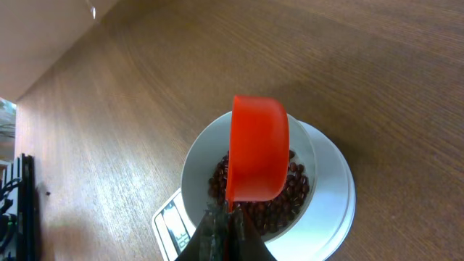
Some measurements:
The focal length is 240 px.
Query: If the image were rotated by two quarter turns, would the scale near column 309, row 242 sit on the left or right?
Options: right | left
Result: left
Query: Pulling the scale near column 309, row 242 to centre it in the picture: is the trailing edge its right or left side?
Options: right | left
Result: right
